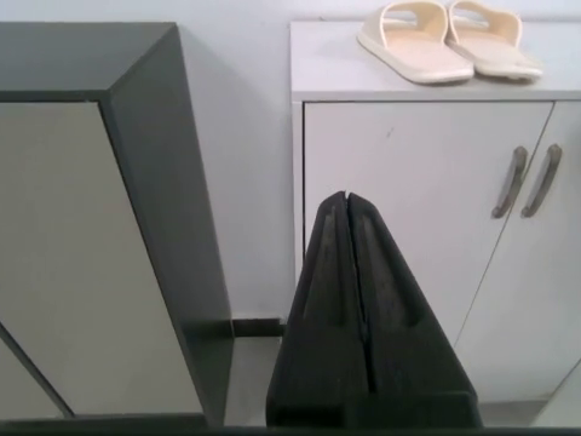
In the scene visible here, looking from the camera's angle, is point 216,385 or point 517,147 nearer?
point 517,147

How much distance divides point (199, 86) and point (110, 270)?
291 millimetres

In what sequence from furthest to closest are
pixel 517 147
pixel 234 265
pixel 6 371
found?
pixel 234 265
pixel 6 371
pixel 517 147

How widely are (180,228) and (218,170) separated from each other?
16.0 centimetres

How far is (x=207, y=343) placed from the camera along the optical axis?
67.3 cm

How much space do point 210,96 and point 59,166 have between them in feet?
0.90

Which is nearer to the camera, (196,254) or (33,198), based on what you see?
(33,198)

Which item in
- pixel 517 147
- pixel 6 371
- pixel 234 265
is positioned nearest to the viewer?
pixel 517 147

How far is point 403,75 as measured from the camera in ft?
1.26

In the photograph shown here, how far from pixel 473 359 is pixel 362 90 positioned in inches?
19.58

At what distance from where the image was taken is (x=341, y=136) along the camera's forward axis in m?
0.39

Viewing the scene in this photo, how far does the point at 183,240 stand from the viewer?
0.55m

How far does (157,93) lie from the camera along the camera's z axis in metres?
0.46

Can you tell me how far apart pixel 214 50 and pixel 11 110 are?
11.27 inches

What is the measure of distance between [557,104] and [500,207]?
0.12 meters

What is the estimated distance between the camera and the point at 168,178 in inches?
19.34

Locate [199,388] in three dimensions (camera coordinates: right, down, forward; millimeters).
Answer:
(-142, 266, 626)

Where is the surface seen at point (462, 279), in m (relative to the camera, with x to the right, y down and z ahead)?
(0.227, 0.080, 0.506)

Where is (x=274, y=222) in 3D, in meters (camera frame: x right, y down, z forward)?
(-0.029, 0.007, 0.731)

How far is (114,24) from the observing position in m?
0.52

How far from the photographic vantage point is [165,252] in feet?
1.55

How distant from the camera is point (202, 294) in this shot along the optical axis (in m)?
0.64
